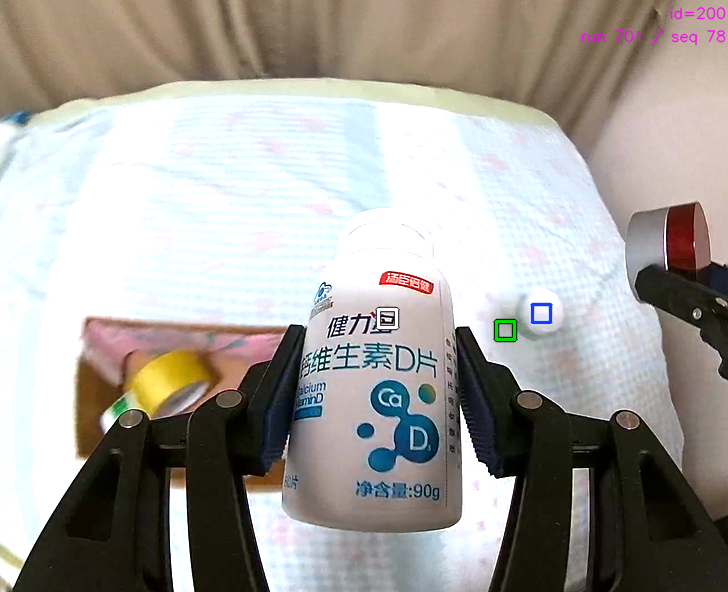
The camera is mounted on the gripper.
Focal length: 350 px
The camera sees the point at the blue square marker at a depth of 451mm.
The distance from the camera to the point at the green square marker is 478mm.
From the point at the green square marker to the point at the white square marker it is 437mm.
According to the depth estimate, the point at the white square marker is 93mm from the camera.
